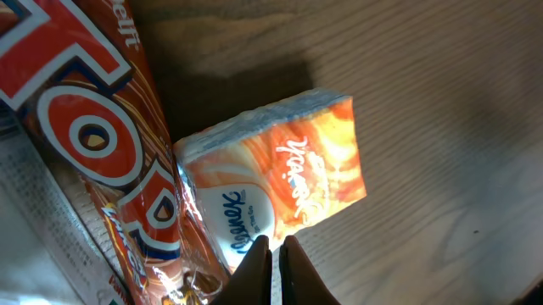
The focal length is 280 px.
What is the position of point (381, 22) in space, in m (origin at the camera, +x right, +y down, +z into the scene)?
(0.055, -0.067, 0.141)

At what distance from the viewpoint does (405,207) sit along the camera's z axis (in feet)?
0.619

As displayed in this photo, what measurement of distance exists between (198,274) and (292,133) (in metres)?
0.066

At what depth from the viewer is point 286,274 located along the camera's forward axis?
0.073 meters

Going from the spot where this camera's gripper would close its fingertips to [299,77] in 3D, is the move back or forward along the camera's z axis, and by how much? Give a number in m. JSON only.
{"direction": "forward", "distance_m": 0.034}

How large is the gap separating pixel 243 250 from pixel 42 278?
0.062m

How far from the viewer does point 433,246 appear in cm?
21.6

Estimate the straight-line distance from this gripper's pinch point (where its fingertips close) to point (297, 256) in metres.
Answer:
0.022

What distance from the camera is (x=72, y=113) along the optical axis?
0.244ft

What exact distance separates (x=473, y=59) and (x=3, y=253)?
9.63 inches

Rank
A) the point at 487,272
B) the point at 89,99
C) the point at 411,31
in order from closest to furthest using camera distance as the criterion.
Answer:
the point at 89,99 → the point at 411,31 → the point at 487,272

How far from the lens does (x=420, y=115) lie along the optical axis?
0.559 ft

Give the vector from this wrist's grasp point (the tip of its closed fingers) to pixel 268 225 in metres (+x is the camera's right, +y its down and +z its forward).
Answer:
(-0.001, -0.006, 0.009)

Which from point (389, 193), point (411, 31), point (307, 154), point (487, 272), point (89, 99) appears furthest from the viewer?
point (487, 272)

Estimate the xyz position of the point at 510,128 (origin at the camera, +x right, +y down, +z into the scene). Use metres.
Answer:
(0.191, -0.020, 0.220)

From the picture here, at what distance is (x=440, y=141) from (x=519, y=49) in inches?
3.70

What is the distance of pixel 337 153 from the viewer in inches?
4.38

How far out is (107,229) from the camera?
0.108m

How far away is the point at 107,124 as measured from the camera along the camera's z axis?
7.8 cm

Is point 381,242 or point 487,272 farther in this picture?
point 487,272

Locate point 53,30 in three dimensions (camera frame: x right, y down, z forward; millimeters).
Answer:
(-56, -31, 69)

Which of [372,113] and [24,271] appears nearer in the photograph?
[24,271]

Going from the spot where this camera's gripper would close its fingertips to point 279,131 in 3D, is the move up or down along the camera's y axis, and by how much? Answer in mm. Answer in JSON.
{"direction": "up", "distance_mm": 41}

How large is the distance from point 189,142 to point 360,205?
0.114 metres

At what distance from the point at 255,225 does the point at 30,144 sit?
80mm

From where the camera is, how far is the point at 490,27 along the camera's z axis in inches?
7.00

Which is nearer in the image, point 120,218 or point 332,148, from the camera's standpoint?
point 120,218
